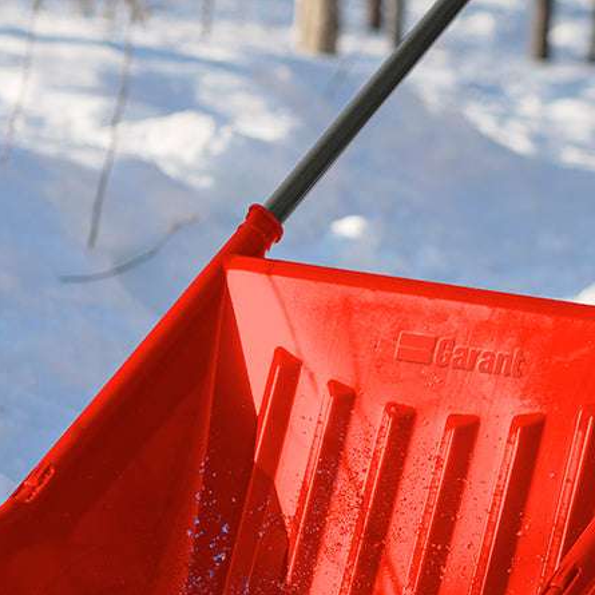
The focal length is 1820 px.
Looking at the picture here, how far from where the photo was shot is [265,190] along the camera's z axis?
4.68m

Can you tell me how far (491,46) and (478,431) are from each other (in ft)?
29.1

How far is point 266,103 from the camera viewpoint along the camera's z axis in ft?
17.7

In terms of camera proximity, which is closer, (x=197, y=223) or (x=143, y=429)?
(x=143, y=429)

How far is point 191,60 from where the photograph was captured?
18.8ft

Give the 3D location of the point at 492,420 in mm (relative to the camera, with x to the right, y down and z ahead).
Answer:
(206, 130, 1925)

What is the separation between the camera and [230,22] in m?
9.65

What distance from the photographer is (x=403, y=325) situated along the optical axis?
78.0 inches

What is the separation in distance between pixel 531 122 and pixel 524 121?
0.03 metres

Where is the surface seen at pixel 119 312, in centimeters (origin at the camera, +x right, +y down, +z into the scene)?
(-36, 3, 369)

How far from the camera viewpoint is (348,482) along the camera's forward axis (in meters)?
2.00

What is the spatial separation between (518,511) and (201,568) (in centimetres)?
37

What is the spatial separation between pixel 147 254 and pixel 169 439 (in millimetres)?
1996

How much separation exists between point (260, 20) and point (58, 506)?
831 cm

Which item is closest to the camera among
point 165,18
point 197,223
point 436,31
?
point 436,31

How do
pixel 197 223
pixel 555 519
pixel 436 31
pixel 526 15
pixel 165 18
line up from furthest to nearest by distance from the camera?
pixel 526 15 → pixel 165 18 → pixel 197 223 → pixel 436 31 → pixel 555 519

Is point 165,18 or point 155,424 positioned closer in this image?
point 155,424

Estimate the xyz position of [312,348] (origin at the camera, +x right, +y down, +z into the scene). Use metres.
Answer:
(0.02, 0.06, 2.04)

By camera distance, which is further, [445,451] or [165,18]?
[165,18]

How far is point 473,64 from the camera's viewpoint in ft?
32.1

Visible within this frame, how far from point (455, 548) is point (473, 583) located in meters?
0.05

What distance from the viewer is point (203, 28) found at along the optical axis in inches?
299

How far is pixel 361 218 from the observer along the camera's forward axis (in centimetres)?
482
